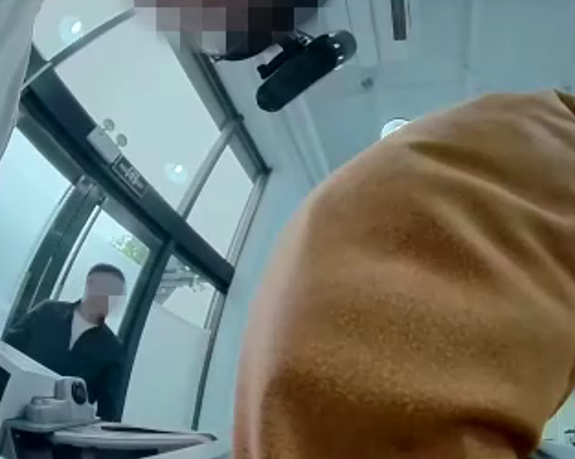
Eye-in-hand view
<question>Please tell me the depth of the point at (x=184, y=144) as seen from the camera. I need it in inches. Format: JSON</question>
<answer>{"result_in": 123.6}</answer>
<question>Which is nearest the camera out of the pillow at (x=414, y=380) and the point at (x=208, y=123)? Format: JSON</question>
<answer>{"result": "pillow at (x=414, y=380)"}</answer>
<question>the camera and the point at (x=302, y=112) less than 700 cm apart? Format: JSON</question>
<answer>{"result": true}</answer>
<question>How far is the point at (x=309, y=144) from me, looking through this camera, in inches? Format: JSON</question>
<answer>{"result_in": 166.5}</answer>
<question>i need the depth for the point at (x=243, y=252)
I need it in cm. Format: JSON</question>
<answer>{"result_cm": 355.7}</answer>
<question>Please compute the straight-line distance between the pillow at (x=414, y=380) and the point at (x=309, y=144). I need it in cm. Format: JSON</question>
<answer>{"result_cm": 436.9}</answer>
